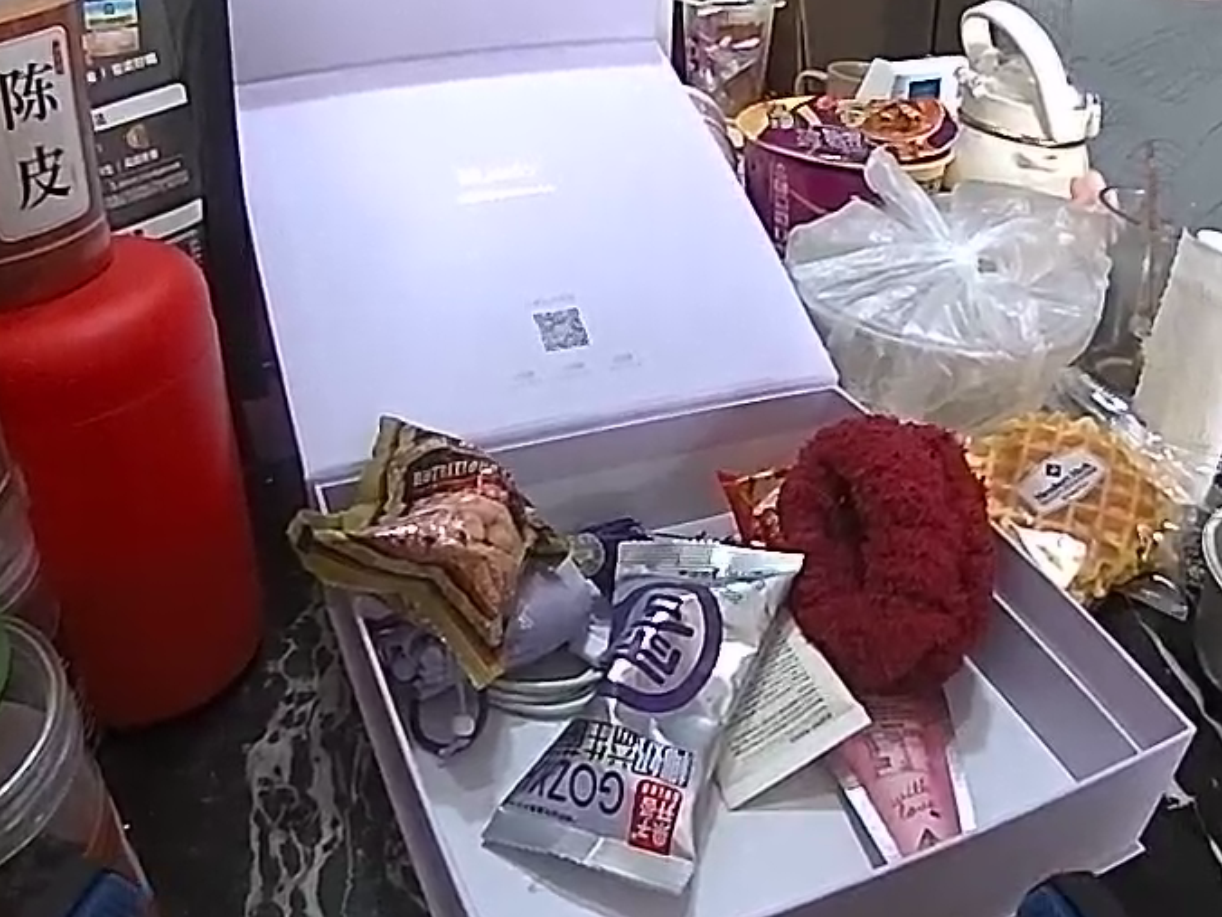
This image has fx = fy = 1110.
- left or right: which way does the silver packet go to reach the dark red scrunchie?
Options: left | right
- right
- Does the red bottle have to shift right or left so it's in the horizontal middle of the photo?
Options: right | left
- right
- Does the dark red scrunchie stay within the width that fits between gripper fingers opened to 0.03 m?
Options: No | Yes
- No
